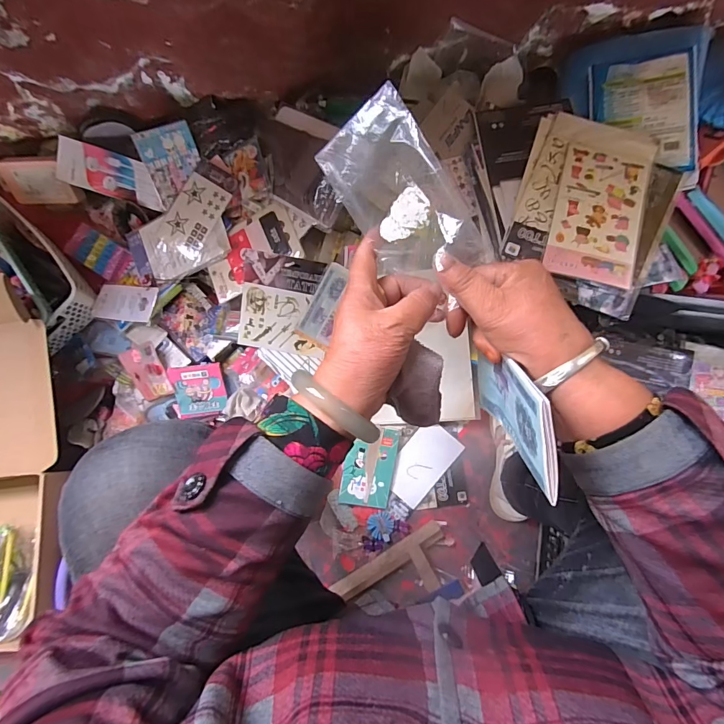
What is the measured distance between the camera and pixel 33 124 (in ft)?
2.45

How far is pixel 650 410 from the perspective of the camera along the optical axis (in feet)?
0.75

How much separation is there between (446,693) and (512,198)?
2.051 feet

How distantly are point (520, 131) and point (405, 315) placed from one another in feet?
1.86

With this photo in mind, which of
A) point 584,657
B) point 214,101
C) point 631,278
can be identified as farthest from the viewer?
point 214,101

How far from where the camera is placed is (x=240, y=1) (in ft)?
1.92

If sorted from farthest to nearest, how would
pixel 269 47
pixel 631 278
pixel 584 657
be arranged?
pixel 269 47
pixel 631 278
pixel 584 657

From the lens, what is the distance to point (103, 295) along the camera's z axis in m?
0.78

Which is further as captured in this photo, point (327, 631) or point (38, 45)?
point (38, 45)

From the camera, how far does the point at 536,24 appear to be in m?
0.68

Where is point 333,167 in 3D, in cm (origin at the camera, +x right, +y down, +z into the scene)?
(-2.2, -14.7, 30.6)

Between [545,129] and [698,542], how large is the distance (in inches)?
25.61

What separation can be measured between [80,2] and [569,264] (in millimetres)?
769

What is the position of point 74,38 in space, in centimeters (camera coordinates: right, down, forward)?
(-42.5, -47.9, 60.0)

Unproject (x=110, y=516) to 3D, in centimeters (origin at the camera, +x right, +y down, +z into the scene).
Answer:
(-18.5, 11.4, 29.8)

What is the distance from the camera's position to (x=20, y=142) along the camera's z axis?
0.78 metres

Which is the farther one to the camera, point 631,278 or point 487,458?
point 487,458

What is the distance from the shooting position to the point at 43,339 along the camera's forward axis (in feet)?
2.14

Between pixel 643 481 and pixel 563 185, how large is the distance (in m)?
0.54

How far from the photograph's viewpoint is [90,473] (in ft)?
1.01

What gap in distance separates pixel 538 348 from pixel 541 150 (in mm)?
547

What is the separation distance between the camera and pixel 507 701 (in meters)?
0.21
